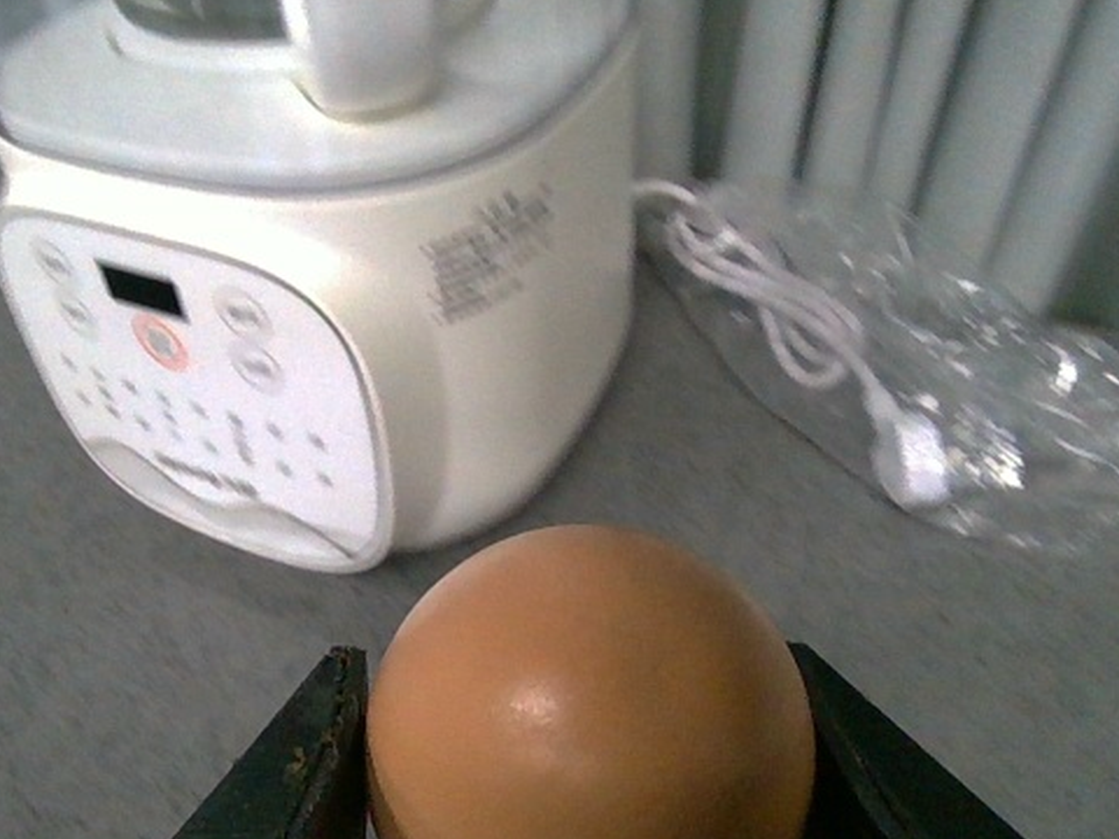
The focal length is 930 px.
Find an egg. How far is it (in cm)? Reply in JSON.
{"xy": [593, 725], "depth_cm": 7.5}
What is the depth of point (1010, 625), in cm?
32.9
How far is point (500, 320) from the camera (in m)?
0.281
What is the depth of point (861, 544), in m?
0.358
